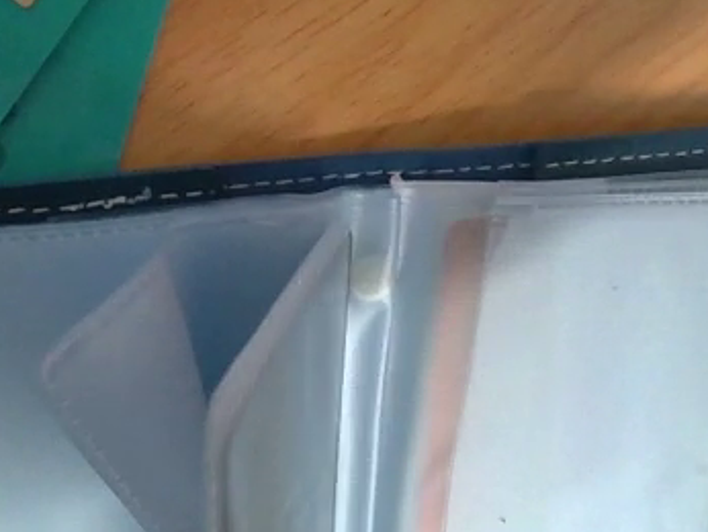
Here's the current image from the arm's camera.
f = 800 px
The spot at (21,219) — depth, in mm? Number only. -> 92
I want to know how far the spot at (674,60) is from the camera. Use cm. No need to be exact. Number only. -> 12
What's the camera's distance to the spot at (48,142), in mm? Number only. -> 93
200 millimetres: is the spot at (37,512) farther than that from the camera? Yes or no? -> No.
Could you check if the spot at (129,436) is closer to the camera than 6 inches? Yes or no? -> Yes.
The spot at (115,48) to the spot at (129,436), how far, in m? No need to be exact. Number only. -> 0.05
